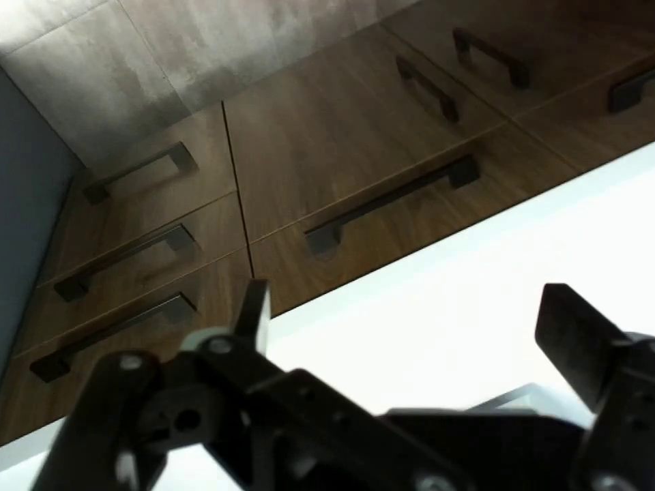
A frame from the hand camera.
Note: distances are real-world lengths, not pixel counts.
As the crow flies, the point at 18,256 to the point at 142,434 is 939 mm.
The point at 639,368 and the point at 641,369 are 1 mm apart.
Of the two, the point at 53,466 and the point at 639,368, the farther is the point at 639,368.
